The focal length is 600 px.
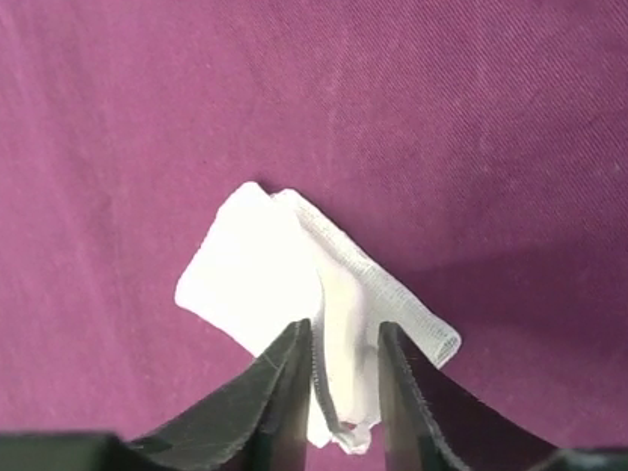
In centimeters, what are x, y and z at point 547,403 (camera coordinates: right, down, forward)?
(6.0, 4.3, 14.7)

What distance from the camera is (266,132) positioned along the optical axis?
0.17 metres

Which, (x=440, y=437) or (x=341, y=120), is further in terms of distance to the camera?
(x=341, y=120)

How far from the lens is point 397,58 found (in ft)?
0.46

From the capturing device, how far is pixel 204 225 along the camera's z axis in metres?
0.19

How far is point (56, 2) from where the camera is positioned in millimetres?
194

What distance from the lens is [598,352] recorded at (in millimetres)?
136

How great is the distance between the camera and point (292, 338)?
0.429ft

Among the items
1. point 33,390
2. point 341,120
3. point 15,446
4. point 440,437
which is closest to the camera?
point 15,446

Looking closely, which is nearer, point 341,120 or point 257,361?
point 257,361

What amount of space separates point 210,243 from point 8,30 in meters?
0.11

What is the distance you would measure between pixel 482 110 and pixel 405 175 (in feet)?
0.08

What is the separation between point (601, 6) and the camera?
0.377 ft

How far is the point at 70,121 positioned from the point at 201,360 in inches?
3.68

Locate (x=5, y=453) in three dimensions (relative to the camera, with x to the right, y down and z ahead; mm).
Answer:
(-18, 13, 34)

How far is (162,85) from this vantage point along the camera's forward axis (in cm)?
18.2

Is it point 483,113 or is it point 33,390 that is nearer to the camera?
point 483,113

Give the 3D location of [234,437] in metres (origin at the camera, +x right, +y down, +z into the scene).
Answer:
(-0.010, 0.027, 0.078)

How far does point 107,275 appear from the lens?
0.738 feet

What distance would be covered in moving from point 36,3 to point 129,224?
0.249 feet

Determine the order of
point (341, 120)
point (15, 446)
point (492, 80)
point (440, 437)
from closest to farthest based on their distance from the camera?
point (15, 446)
point (440, 437)
point (492, 80)
point (341, 120)

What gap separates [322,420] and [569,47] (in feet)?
0.37

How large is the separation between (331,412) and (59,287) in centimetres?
13.8
